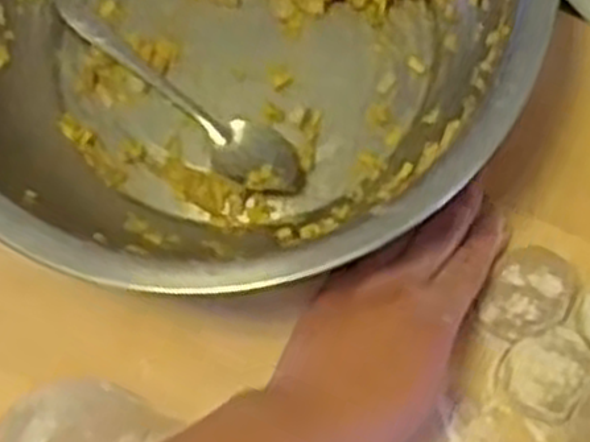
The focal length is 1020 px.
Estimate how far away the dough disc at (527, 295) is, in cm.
50.2
